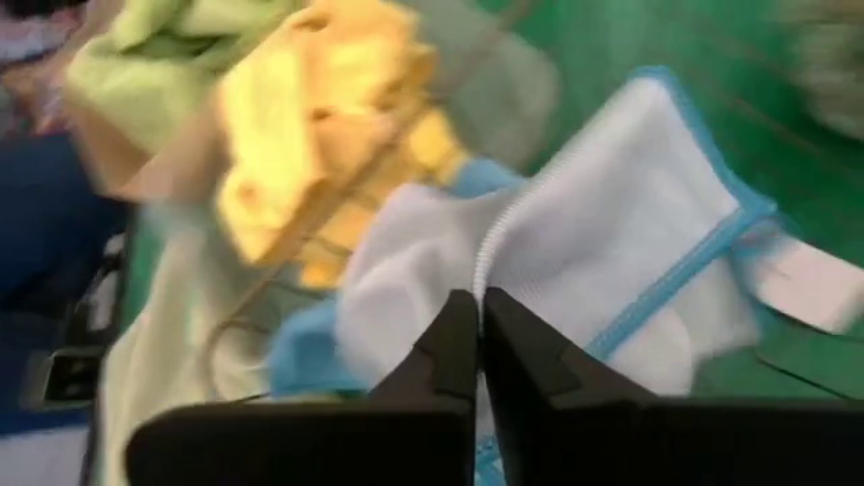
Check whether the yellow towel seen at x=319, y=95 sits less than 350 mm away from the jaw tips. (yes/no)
yes
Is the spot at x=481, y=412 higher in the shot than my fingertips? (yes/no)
no
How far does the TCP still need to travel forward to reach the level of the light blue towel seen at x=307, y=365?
8.9 cm
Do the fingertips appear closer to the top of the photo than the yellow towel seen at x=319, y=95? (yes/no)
no
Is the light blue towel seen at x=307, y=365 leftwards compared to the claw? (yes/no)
yes
